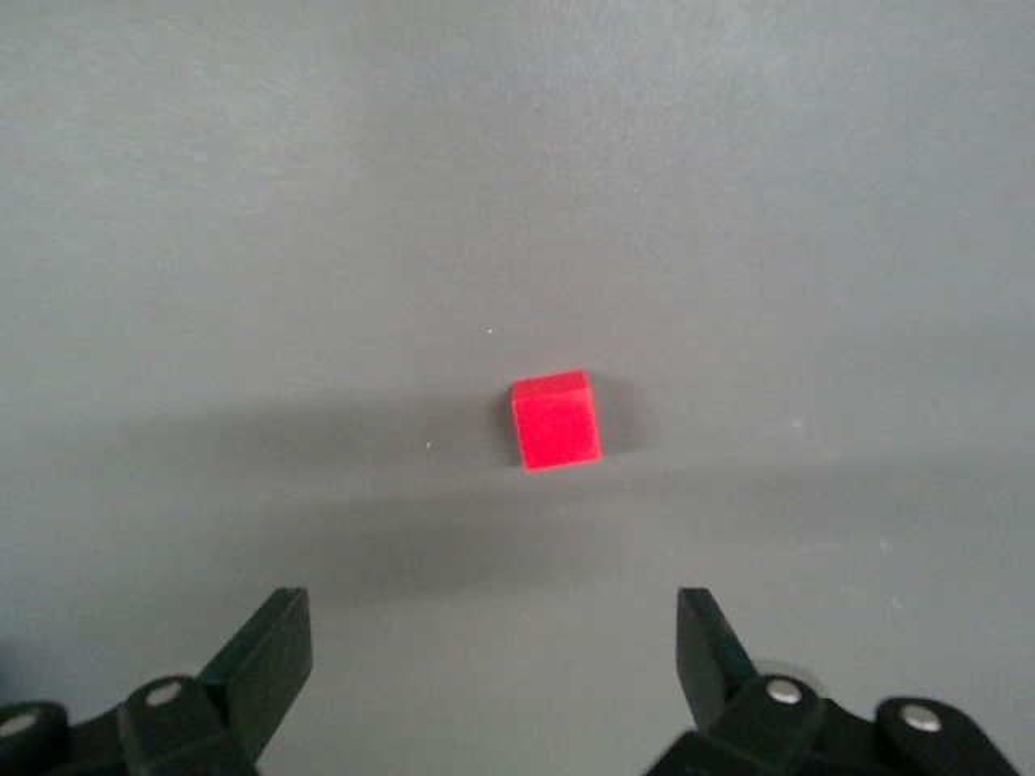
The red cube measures 36 mm across.
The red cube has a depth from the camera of 289 mm.
